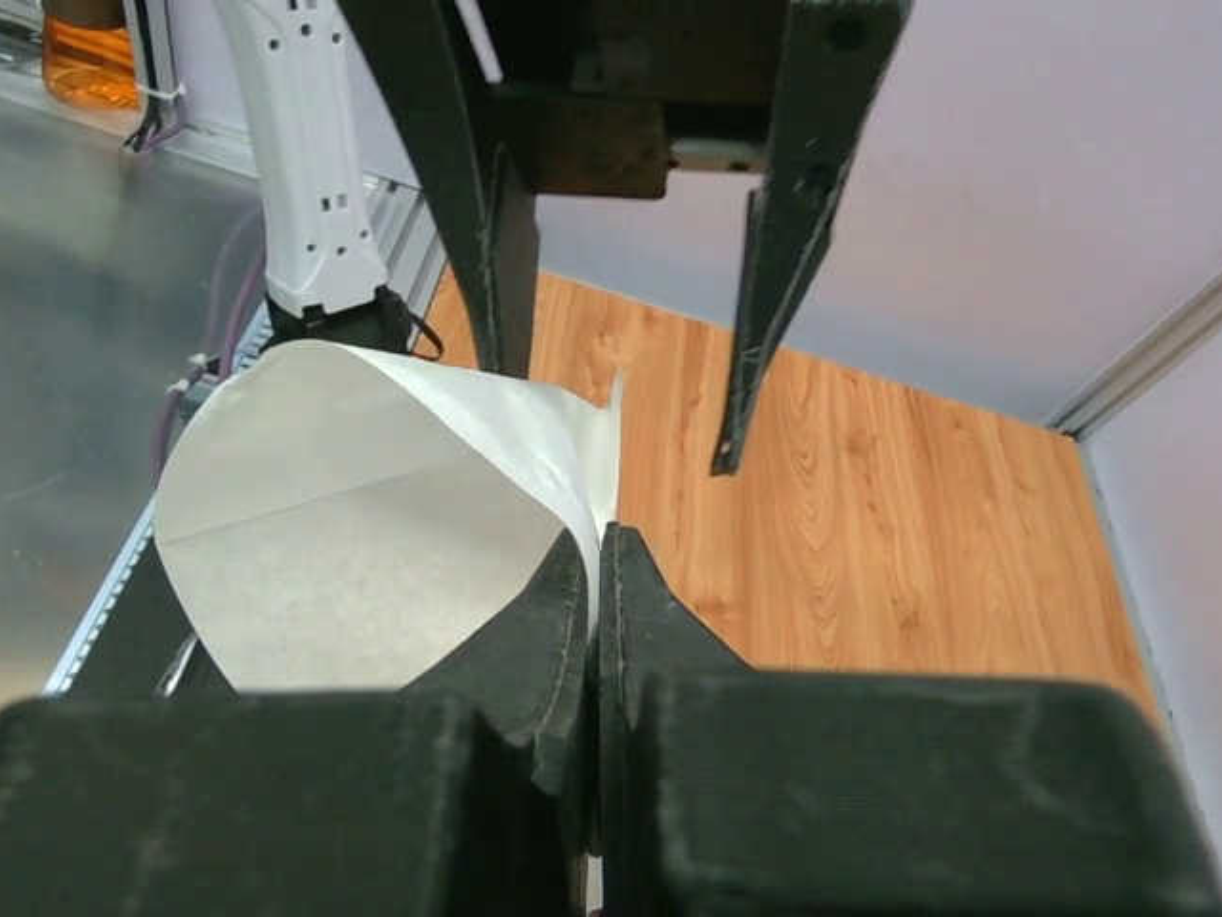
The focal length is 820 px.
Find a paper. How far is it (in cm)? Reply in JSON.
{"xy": [379, 476], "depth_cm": 14.0}
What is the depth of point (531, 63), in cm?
19.7
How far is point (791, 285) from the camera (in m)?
0.190
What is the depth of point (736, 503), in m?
0.716
